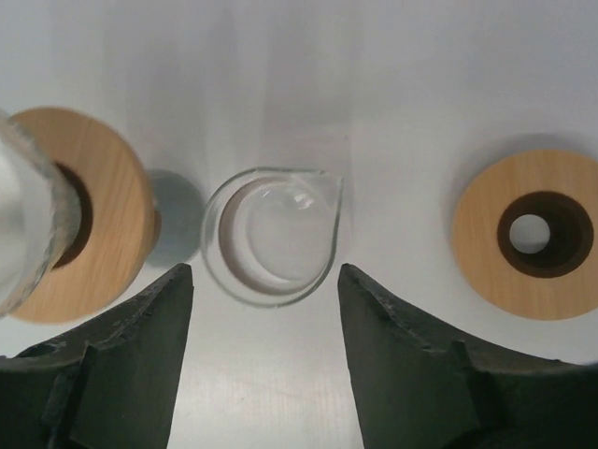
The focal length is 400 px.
What distance separates the spot at (515, 118) from the camera? Round it.
Around 0.32 m.
What distance separates the spot at (321, 42) from the camera? Round it.
Around 0.34 m.
What distance separates the spot at (130, 306) from the camera? Round it.
Around 0.10 m.
What distance separates the spot at (312, 238) from the camera? Round it.
Around 0.27 m.
